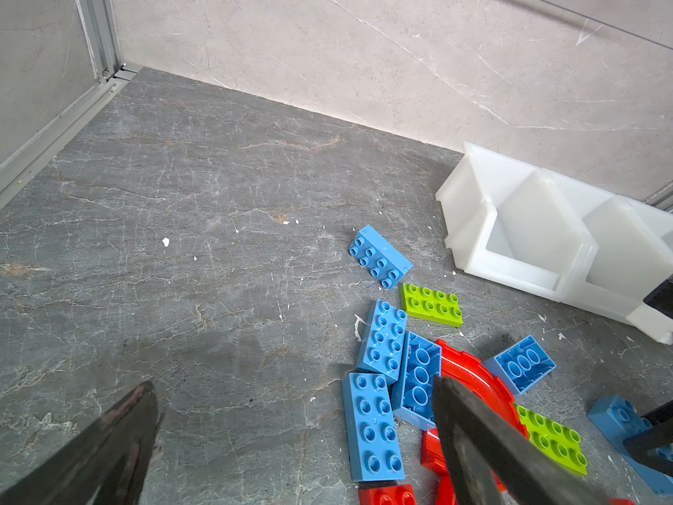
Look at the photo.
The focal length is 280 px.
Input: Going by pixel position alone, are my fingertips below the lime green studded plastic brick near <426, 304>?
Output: yes
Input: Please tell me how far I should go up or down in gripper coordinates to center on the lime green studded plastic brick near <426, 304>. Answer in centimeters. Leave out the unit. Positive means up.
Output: -10.0
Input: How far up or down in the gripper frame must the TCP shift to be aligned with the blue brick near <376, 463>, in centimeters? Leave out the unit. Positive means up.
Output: -12.7
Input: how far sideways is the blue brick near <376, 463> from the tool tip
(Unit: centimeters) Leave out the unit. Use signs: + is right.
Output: +5.5
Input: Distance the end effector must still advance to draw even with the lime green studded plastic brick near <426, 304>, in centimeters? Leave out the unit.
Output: 17.4
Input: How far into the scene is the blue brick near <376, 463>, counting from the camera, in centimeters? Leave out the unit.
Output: 19.4
